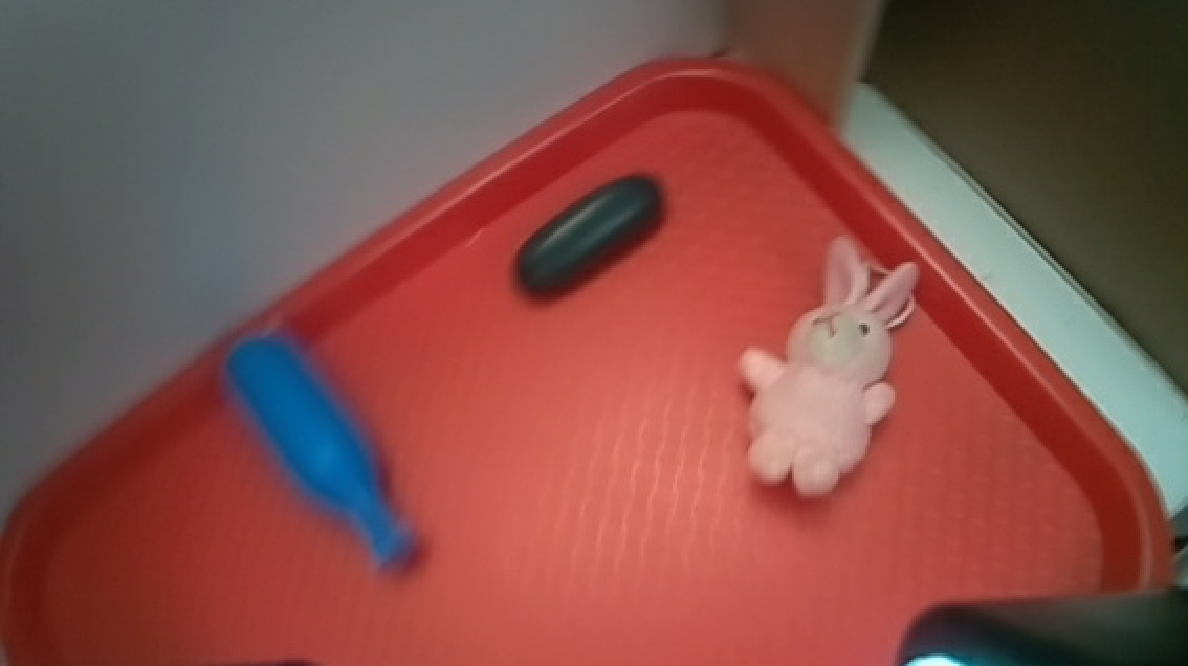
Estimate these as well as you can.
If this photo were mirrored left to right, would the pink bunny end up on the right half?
no
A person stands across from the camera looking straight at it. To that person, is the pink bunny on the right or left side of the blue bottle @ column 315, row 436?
left
